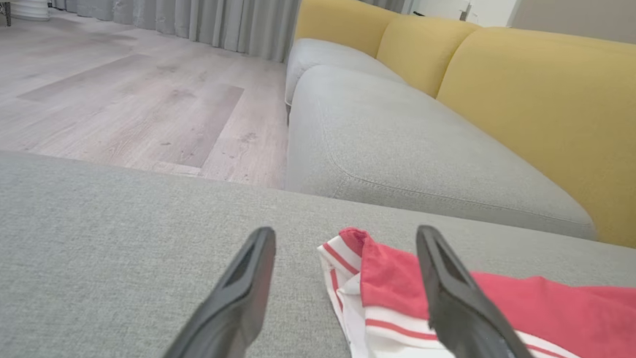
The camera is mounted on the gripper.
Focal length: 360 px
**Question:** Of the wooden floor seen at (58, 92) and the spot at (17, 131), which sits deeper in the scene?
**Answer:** The wooden floor seen at (58, 92)

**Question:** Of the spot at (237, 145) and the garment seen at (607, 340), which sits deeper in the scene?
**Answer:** The spot at (237, 145)

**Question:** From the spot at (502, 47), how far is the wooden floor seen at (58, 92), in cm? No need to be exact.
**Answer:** 167 cm

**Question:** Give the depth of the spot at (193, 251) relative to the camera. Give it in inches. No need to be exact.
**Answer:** 9 in

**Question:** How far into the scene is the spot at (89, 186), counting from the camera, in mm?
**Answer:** 297 mm

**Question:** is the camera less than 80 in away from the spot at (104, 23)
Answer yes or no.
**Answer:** No

